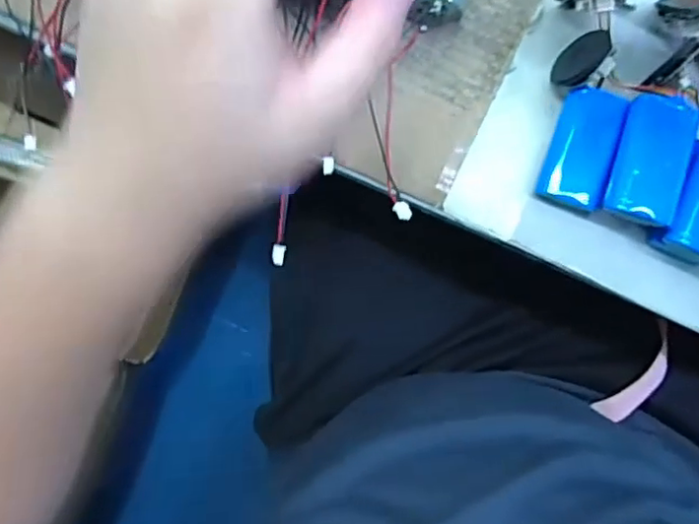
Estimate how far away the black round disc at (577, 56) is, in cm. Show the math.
Opposite edges: (608, 31), (554, 87)
Real span ≈ 4.5 cm
Span in the image = √((608 - 554)² + (87 - 31)²) = 78 px
Focal length ≈ 600 px
Depth = focal length × real span / span in the image = 600 × 4.5 / 78 = 34.6 cm
